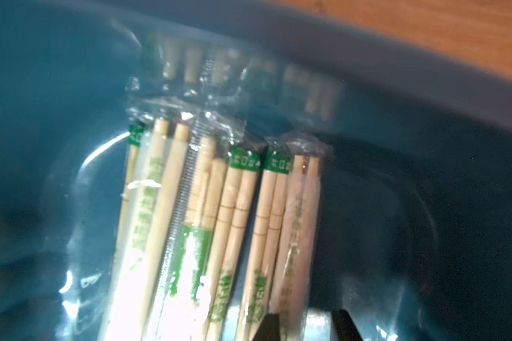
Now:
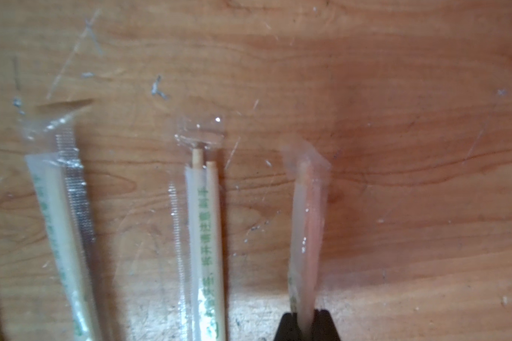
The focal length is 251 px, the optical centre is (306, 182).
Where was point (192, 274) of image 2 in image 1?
out of view
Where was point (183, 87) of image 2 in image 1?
out of view
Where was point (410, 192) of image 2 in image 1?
out of view
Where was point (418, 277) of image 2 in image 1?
out of view
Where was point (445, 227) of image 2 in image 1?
out of view
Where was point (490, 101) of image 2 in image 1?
out of view
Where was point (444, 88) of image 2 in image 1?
out of view
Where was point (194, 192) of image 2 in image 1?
out of view
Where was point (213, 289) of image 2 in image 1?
out of view
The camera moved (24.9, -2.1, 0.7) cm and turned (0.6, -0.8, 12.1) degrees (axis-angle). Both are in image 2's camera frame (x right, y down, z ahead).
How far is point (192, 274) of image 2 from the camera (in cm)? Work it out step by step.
In image 1: out of view, so can't triangulate
Depth by eye ≈ 10.7 cm
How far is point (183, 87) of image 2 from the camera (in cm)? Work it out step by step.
In image 1: out of view, so can't triangulate
Depth by eye ≈ 9.8 cm
